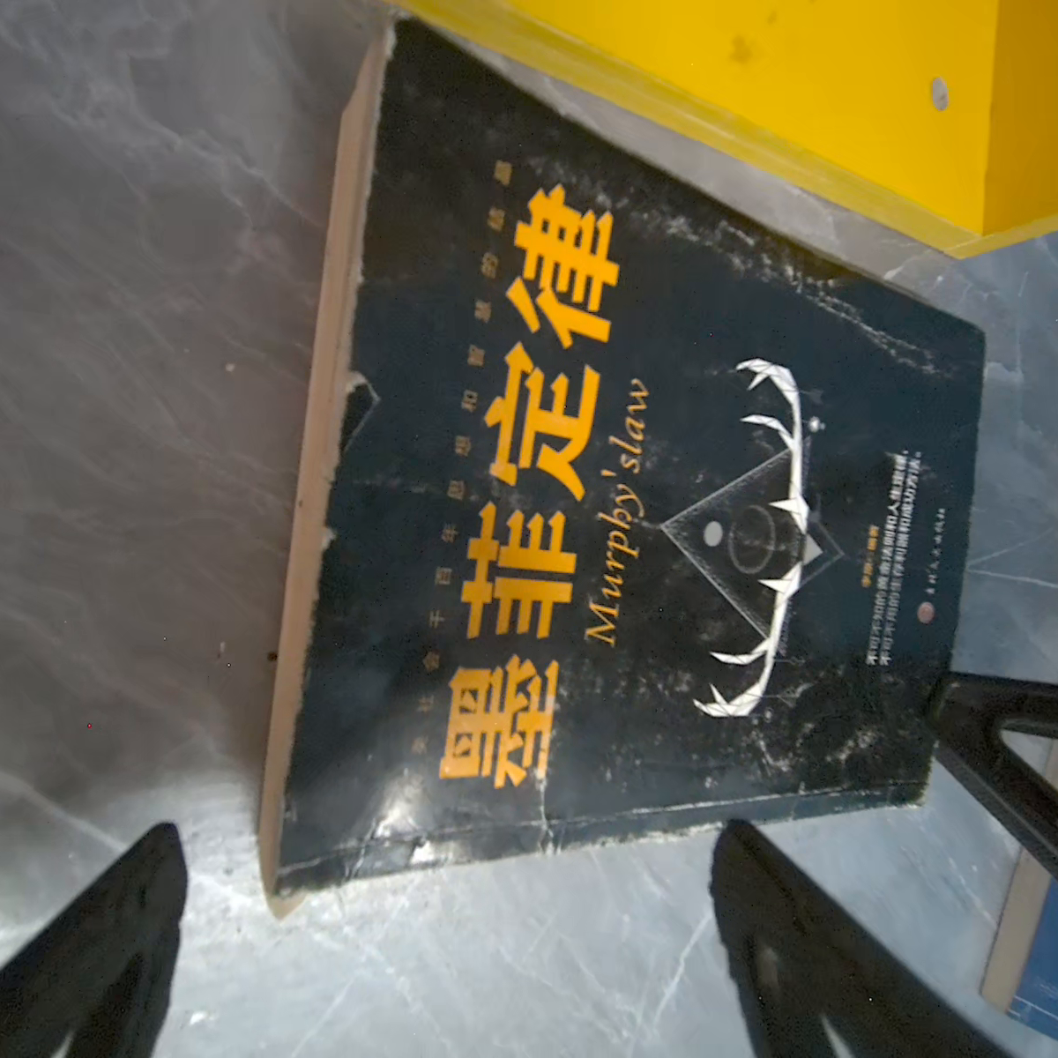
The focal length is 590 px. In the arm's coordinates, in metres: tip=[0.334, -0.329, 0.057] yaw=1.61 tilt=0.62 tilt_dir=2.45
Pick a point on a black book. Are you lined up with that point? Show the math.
Black book: at (636, 472)
Going straight down, the gripper lands at: (389, 790)
Gap right in the image ~ 0.060 m
Gap up in the image ~ 0.061 m
Image right, in the arm's axes = (cos(yaw), sin(yaw)) = (cos(1.61), sin(1.61)) = (-0.039, 0.999)
Image up, in the arm's axes = (-sin(yaw), cos(yaw)) = (-0.999, -0.039)
Move = gap right * image right + gap up * image up = 0.060 * (-0.039, 0.999) + 0.061 * (-0.999, -0.039) = (-0.063, 0.058) m
Goal = tip + move = (0.334, -0.329) + (-0.063, 0.058) = (0.271, -0.271) m
Distance to move = sqrt((-0.063)**2 + 0.058**2) = 0.086 m
Lined up (within 0.02 m)? 0.086 >= 0.02, so no
